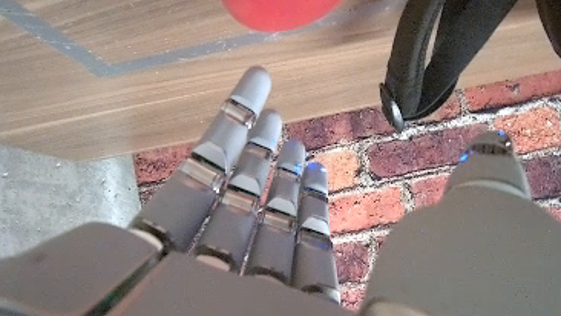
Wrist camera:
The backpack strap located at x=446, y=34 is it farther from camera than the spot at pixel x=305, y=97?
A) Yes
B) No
B
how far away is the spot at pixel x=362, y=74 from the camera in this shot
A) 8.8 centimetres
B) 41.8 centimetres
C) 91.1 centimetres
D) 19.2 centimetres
B
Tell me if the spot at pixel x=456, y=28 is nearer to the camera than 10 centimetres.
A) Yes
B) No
B
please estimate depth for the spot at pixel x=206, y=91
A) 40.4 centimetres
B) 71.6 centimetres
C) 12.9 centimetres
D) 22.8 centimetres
A
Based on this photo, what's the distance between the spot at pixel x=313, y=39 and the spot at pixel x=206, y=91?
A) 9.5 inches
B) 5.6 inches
B
